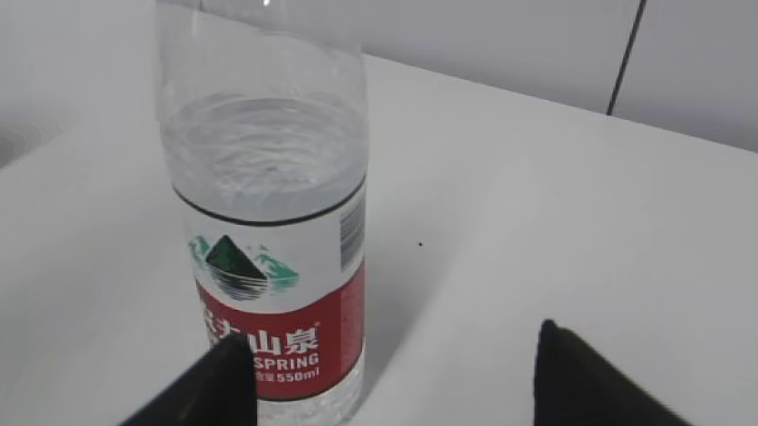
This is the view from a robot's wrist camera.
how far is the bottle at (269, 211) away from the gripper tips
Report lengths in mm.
74
